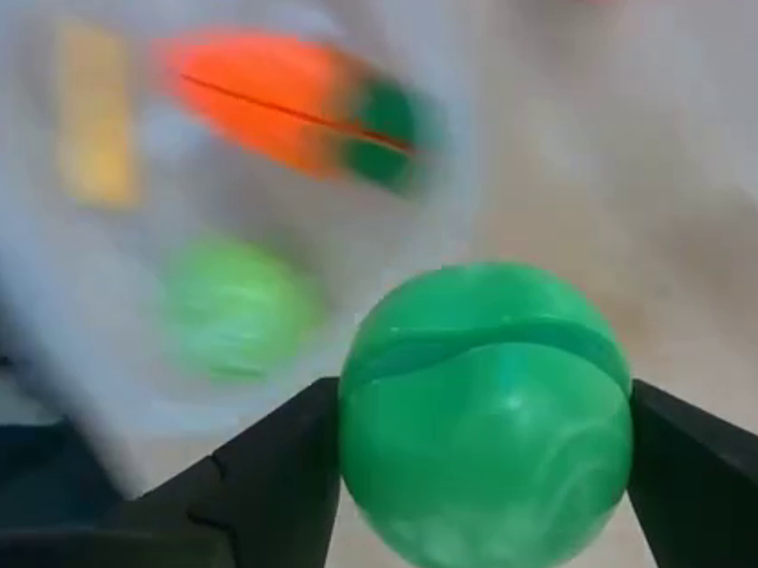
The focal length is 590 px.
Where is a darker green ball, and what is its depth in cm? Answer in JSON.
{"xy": [483, 424], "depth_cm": 7.9}
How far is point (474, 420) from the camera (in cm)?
8.0
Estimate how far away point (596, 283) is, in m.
0.192
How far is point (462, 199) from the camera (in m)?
0.199
